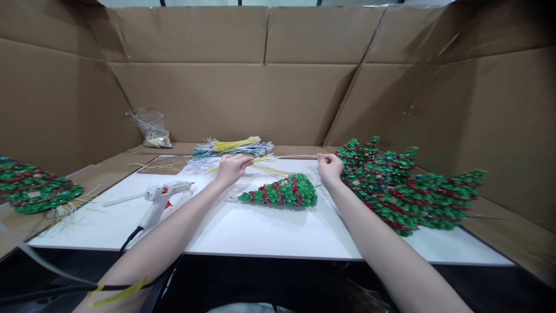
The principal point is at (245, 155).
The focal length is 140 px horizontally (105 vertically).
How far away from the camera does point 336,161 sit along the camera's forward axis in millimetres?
354

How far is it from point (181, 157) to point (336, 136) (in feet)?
2.436

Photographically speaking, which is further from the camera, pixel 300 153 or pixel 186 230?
pixel 300 153

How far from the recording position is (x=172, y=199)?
35.3 centimetres

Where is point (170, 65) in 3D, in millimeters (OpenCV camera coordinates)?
(-288, -459, 524)

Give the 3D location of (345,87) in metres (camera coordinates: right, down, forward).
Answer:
(0.398, -0.354, 0.536)

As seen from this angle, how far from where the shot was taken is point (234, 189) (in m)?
0.390

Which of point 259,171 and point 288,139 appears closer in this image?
point 259,171

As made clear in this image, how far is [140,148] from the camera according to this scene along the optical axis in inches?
25.73

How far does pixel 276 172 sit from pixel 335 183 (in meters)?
0.192

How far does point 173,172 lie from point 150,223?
229 mm

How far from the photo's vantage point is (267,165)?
521 millimetres

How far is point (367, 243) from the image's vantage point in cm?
22.7

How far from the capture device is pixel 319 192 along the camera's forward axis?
385 millimetres

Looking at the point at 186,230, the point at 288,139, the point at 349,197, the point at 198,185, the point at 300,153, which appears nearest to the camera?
the point at 186,230

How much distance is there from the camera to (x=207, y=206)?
0.278m

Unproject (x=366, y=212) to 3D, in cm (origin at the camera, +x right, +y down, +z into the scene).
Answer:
(22.3, 13.9, 24.9)

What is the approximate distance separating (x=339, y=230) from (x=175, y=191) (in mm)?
363

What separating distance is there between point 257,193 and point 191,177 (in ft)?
0.798

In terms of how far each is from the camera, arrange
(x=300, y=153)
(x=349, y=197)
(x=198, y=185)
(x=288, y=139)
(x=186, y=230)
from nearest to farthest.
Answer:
(x=186, y=230)
(x=349, y=197)
(x=198, y=185)
(x=300, y=153)
(x=288, y=139)

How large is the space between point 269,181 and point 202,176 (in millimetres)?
223

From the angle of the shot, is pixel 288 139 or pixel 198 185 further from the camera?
pixel 288 139

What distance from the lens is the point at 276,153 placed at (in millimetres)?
622
